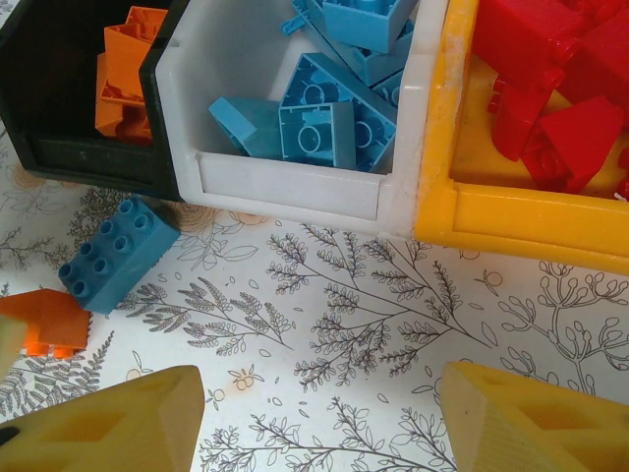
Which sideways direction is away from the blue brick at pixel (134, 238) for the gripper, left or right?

Right.

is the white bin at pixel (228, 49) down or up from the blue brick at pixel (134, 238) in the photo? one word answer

Up.

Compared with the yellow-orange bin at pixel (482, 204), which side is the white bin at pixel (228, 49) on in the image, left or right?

Left.

